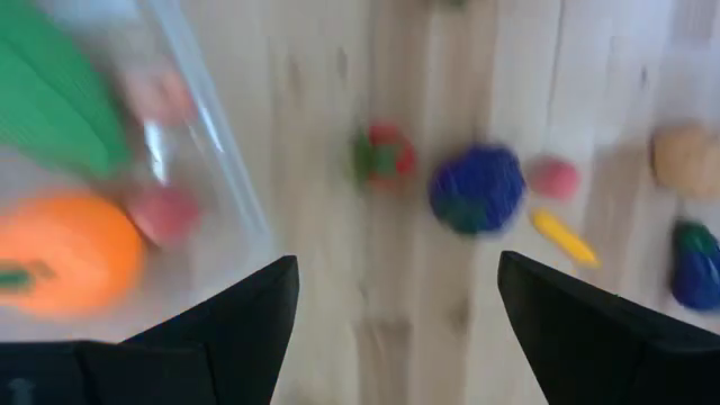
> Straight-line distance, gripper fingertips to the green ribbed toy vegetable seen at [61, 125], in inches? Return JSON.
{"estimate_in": 5.2}
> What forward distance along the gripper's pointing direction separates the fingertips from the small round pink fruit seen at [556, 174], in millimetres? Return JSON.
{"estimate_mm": 124}
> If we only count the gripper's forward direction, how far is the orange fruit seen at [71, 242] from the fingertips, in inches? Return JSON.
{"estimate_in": 1.0}
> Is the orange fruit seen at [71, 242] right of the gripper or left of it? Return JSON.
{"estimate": "left"}
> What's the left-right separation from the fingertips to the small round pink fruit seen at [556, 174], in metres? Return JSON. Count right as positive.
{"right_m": 0.110}
